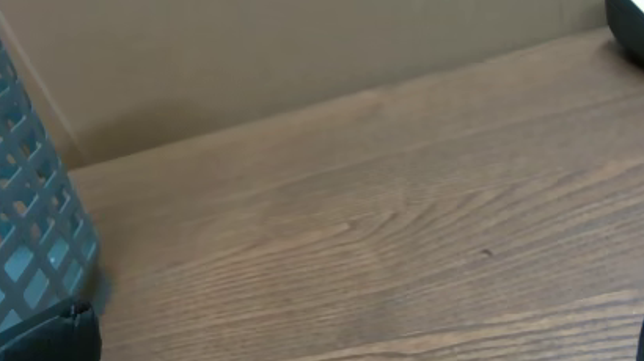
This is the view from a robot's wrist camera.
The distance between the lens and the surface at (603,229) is 32 centimeters.
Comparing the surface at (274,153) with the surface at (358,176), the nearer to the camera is the surface at (358,176).
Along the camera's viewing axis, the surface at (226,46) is 63 centimeters out.
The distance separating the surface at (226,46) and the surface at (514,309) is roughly 48 centimeters.
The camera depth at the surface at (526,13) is 56 centimeters.
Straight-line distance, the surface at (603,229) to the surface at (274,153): 35 centimeters.
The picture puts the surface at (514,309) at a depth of 29 centimeters.
